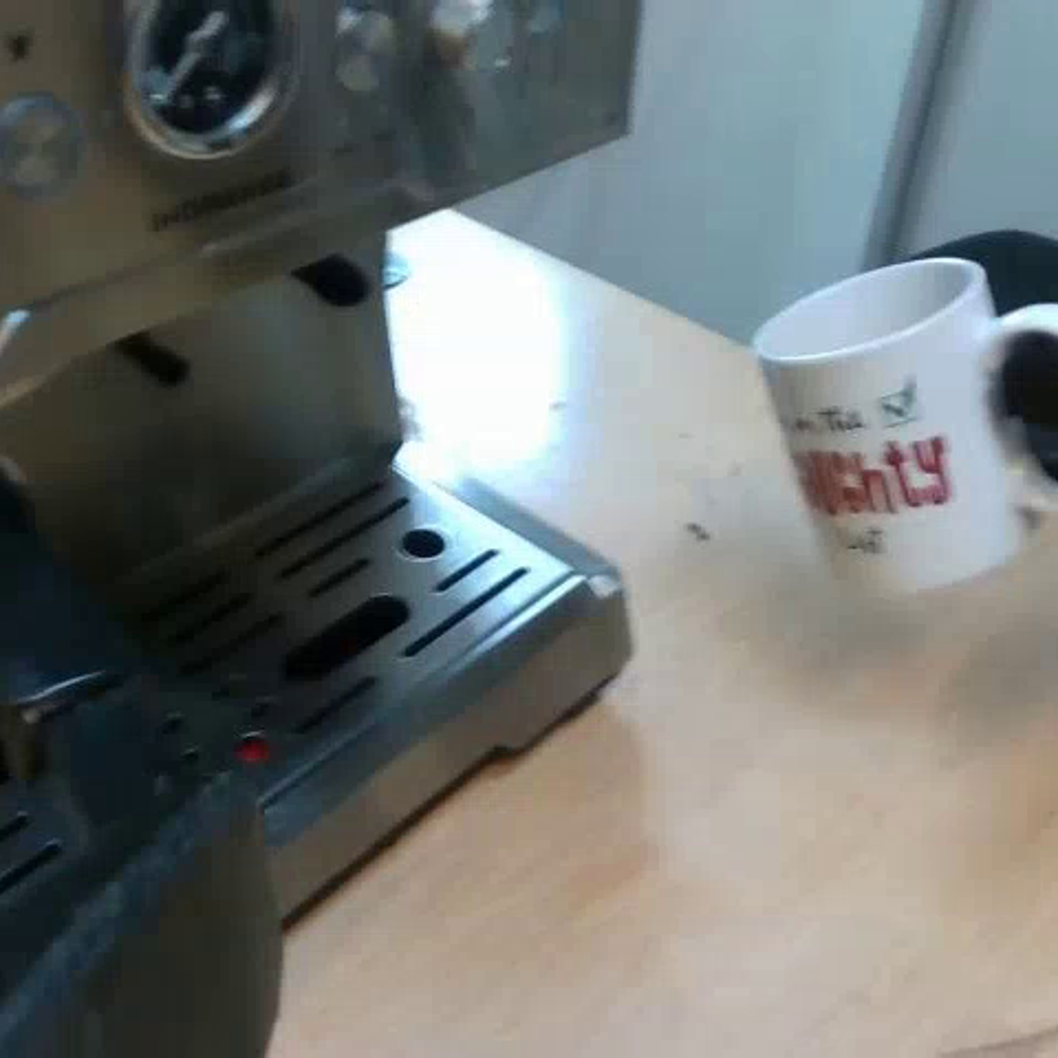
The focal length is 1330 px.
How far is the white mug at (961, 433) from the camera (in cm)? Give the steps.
Real size ≈ 11.0 cm
Edges: (906, 265), (1004, 560)
Size in pixels = sqrt((1004 - 906)^2 + (560 - 265)^2) = 311 px
Depth = focal length * real size / size in pixels = 1330 * 11.0 / 311 = 47.0 cm
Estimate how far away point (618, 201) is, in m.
1.655
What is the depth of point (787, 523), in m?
0.636
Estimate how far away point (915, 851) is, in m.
0.491
